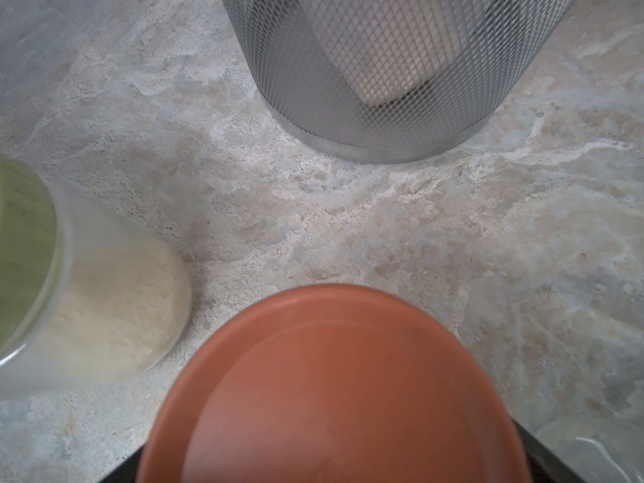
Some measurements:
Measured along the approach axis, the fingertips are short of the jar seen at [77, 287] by 0.02 metres.
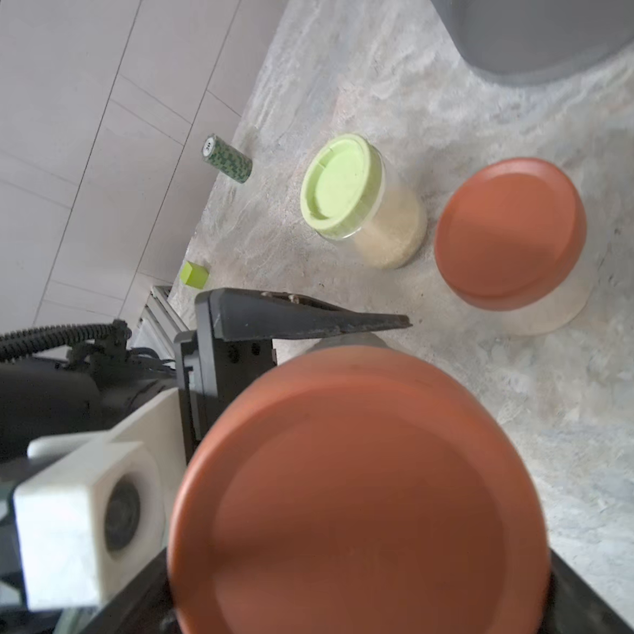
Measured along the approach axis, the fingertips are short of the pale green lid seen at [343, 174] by 0.29 metres.
